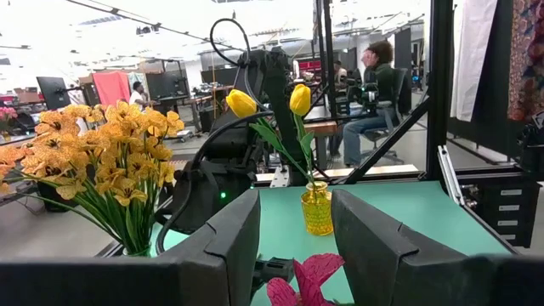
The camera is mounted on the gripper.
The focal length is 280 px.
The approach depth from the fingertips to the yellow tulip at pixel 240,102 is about 12.6 inches.
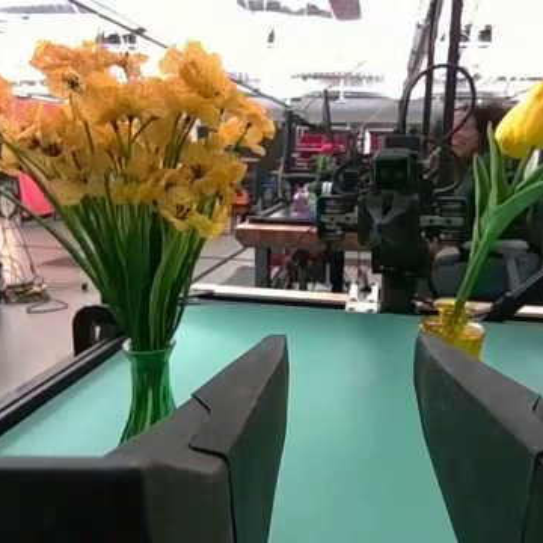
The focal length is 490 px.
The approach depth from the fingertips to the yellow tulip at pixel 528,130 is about 13.5 inches.
